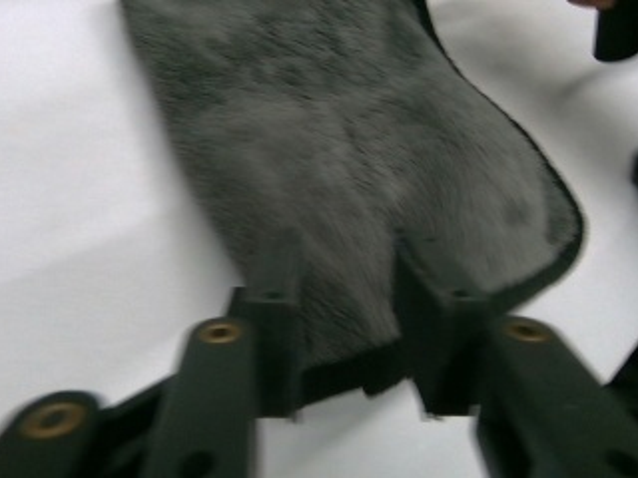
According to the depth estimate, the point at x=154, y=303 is 0.146 m from the camera.
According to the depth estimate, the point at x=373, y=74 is 0.219 m from the camera.
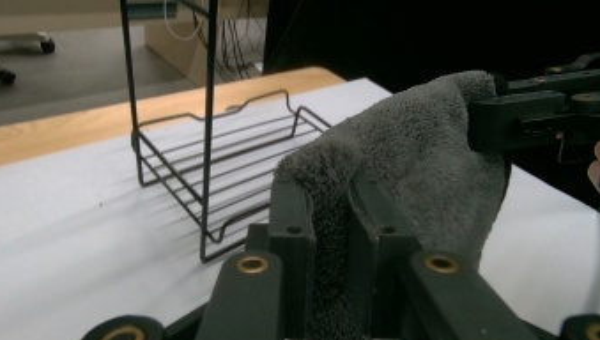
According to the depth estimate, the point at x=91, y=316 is 0.250 m from the camera.
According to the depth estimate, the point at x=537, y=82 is 0.205 m from the camera.
